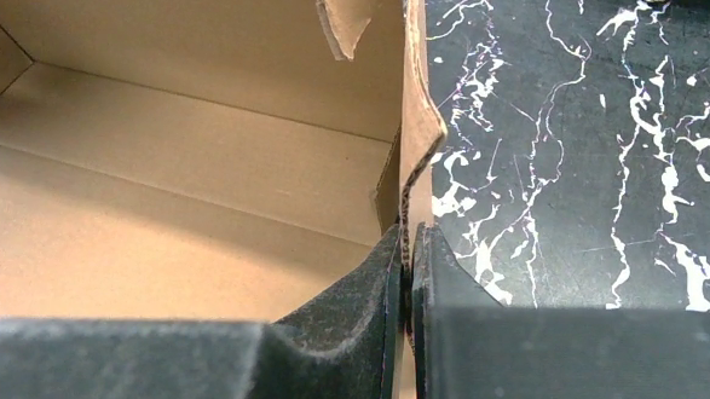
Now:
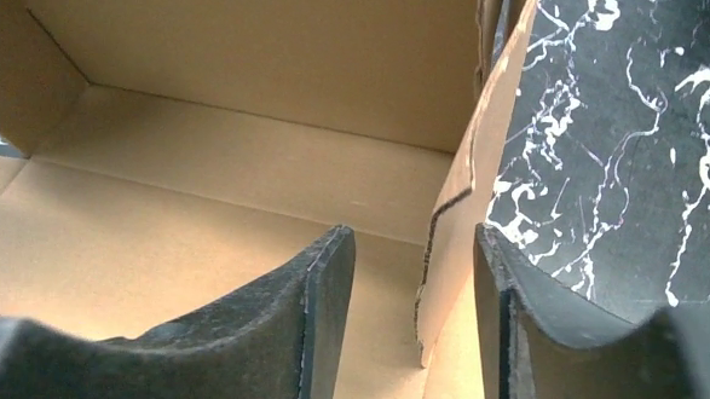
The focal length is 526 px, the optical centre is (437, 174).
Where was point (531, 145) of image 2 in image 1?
[458, 111]
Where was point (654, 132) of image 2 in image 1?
[582, 80]
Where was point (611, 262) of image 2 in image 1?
[553, 216]
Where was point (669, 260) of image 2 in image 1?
[611, 205]
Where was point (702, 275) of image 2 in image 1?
[645, 214]
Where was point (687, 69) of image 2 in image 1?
[607, 13]
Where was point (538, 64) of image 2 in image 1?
[456, 29]
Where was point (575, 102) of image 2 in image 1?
[498, 61]
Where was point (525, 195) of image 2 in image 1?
[458, 162]
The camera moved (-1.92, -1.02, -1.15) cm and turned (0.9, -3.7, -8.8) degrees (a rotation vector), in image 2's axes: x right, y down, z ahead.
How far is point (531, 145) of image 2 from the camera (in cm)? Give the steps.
In image 1: (458, 111)
Lens distortion: small
Without the rotation = (458, 111) rotated by (-0.9, 3.7, 8.8) degrees = (501, 126)
Shift in x = 501 - 531 = -30 px
Pixels from centre = 501 - 437 = 64 px
Depth = (focal length · move right - pixels from centre · move ahead) / shift = (526 · (-1.92) - 64 · (-1.15)) / (-30) = (-1009.92 - (-73.6)) / (-30) = -936.32 / (-30) = 31.2 cm
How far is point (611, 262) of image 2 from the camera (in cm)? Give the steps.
In image 1: (553, 216)
Lens distortion: small
Without the rotation = (553, 216) rotated by (-0.9, 3.7, 8.8) degrees = (581, 245)
Shift in x = 581 - 611 = -30 px
Pixels from centre = 581 - 437 = 144 px
Depth = (focal length · move right - pixels from centre · move ahead) / shift = (526 · (-1.92) - 144 · (-1.15)) / (-30) = (-1009.92 - (-165.6)) / (-30) = -844.32 / (-30) = 28.1 cm
